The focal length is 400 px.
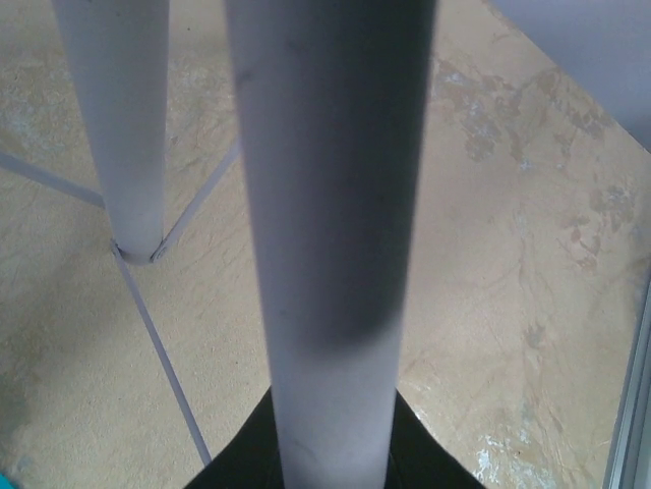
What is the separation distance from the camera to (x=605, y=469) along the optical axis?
27.5 centimetres

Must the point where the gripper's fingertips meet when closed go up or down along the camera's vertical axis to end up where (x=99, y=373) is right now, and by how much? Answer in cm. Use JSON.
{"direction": "down", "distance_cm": 2.6}

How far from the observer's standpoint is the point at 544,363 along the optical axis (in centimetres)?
28.8

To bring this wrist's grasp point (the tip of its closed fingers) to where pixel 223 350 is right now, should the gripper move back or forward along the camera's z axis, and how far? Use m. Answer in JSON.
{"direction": "forward", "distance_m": 0.114}

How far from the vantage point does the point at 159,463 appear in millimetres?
181

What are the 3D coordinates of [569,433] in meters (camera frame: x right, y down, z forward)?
(0.169, 0.130, 0.273)

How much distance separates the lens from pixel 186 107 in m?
0.254

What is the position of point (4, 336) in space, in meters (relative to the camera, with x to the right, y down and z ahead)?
(-0.145, 0.041, 0.177)

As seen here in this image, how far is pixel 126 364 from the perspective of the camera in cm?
19.1

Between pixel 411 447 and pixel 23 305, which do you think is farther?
pixel 23 305

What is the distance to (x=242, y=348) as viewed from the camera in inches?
8.40

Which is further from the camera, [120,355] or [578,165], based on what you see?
[578,165]

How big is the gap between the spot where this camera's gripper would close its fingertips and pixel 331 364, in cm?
4.7

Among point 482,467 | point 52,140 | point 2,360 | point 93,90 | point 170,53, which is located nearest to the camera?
point 93,90

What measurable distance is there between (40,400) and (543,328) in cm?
31.8

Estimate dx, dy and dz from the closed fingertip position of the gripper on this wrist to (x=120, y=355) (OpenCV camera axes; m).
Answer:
(-0.101, 0.019, 0.096)

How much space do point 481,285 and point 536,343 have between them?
59 millimetres

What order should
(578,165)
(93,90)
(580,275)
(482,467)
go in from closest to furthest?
1. (93,90)
2. (482,467)
3. (580,275)
4. (578,165)

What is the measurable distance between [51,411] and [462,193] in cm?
29.6

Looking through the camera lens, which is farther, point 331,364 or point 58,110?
point 58,110

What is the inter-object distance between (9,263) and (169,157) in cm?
9.7

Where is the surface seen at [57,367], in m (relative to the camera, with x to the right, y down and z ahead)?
(-0.123, 0.056, 0.180)

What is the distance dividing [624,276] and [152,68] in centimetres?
41.8

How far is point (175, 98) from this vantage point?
253 millimetres

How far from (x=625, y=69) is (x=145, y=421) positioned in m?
0.612

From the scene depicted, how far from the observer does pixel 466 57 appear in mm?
392

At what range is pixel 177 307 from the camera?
8.21 inches
